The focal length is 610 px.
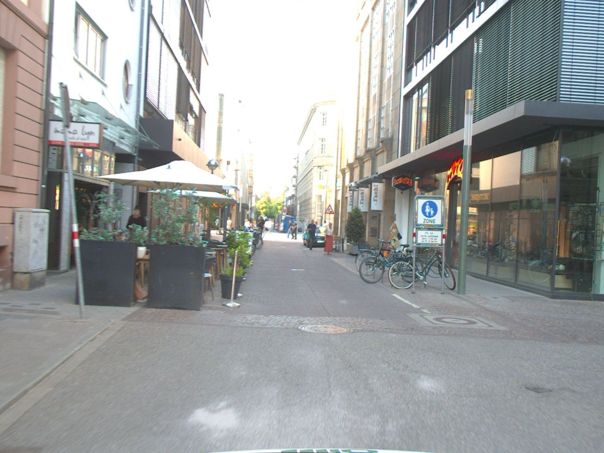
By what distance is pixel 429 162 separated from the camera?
75.8 ft

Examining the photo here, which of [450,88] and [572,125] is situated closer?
[572,125]

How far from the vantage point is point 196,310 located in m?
9.82

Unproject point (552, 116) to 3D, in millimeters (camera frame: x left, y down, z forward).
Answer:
(-5390, -2272, 13169)

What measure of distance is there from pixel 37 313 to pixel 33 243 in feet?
8.41

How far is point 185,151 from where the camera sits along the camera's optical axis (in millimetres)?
23668

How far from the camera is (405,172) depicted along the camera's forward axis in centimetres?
2769

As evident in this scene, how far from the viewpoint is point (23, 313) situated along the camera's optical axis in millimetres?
8603

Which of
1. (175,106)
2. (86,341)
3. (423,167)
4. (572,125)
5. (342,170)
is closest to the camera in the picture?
(86,341)

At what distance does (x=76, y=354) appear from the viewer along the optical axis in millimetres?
6626

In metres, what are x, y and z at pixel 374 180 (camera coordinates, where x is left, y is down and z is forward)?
(-4.05, -2.46, 33.98)

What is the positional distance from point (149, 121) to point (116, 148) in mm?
5377

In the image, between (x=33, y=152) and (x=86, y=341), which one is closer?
(x=86, y=341)

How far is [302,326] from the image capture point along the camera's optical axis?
9.05 meters

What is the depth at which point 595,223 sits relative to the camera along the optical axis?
15333mm

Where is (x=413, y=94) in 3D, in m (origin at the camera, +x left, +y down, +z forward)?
(-5.20, -5.89, 28.48)

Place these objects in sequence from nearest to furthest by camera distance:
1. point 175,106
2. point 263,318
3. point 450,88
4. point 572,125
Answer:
point 263,318
point 572,125
point 450,88
point 175,106

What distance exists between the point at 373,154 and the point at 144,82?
761 inches

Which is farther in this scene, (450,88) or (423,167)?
(423,167)

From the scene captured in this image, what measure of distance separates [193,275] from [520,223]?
9699 mm

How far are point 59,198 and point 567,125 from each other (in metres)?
11.7

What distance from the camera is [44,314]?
28.4 ft

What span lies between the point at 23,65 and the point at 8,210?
2565 mm
